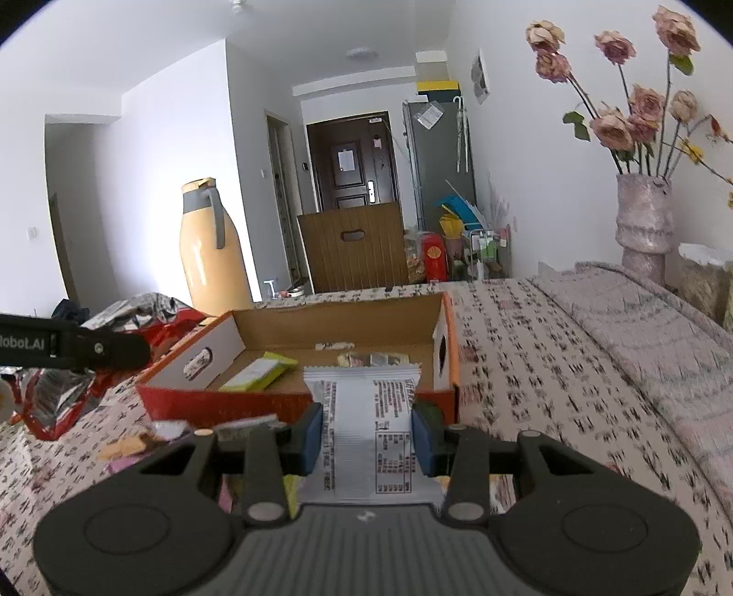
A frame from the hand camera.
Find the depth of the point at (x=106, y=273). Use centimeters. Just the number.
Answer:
302.5
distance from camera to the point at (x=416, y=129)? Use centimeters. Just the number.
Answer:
266.6
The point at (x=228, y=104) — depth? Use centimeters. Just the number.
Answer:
227.5
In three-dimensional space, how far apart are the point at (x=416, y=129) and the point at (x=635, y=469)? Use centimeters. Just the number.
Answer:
313.8
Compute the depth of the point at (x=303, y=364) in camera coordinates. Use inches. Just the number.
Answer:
17.9
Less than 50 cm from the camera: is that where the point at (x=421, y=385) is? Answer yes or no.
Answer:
Yes.
